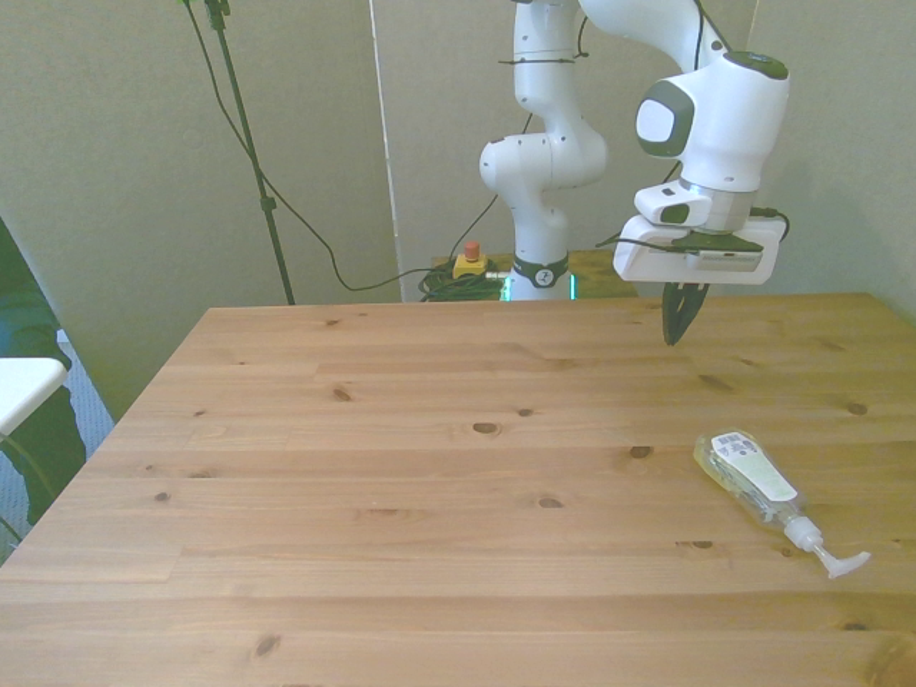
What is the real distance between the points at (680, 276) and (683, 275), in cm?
0.4
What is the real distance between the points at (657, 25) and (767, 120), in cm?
26.8
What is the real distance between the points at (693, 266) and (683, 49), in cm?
31.2
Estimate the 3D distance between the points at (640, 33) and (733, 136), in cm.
27.6
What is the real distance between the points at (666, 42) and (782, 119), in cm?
25.8
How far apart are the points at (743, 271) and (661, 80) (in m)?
0.251
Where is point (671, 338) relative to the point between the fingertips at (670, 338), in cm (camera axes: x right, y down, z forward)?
-0.3, 0.0, -1.3
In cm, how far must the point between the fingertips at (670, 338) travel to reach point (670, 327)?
2.9
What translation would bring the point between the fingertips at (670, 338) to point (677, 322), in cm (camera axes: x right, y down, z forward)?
0.0, -2.0, -2.6
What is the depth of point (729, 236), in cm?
67.4
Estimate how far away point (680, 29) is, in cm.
75.8
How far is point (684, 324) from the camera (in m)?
0.750
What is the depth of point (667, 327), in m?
0.757
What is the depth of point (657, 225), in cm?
66.0
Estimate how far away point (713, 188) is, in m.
0.630
